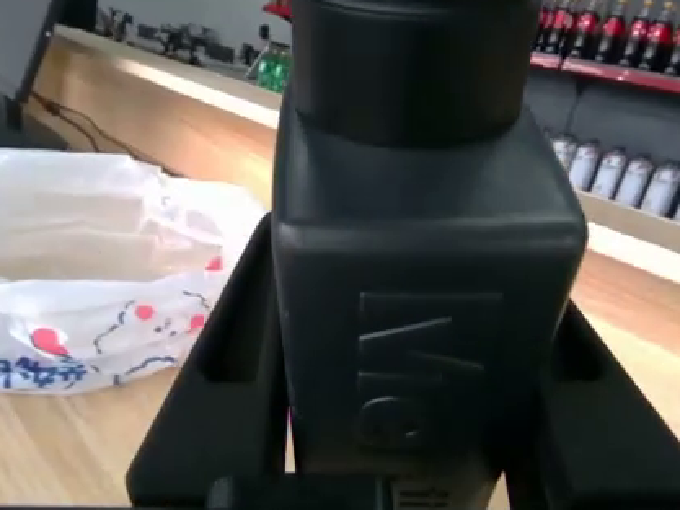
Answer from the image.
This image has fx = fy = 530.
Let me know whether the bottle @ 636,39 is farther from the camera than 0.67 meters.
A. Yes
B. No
A. Yes
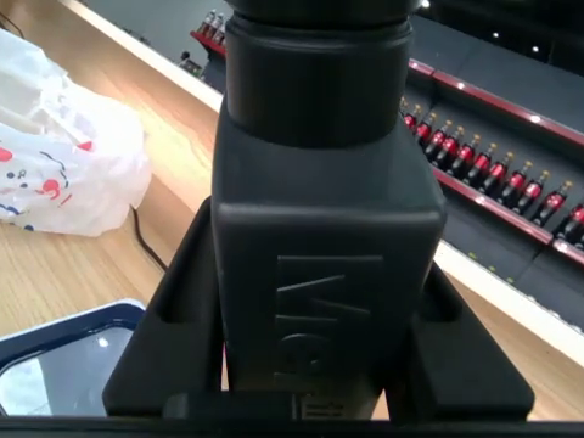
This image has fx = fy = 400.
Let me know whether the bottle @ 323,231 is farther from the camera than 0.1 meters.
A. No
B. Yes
A. No
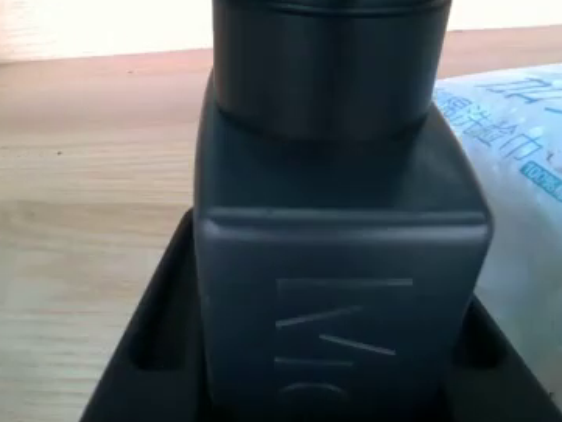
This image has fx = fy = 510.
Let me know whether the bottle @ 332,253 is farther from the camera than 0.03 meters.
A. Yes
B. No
A. Yes
